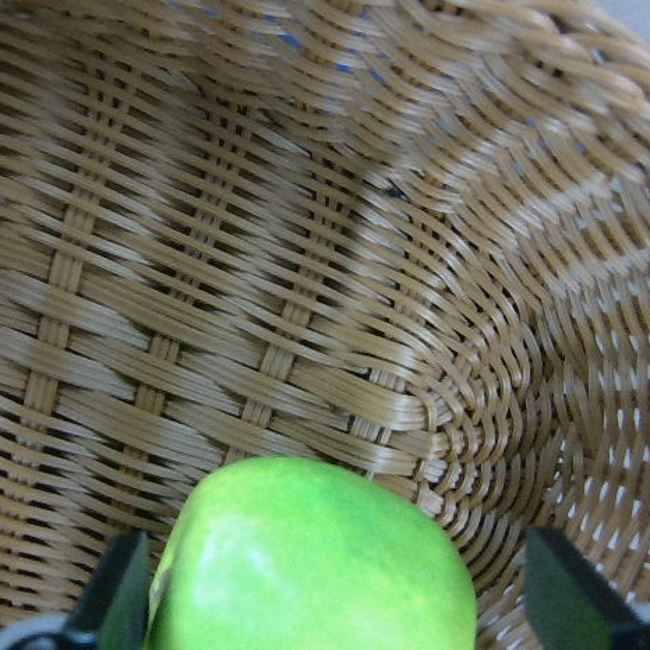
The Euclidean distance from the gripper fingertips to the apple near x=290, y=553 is 2.1 cm.
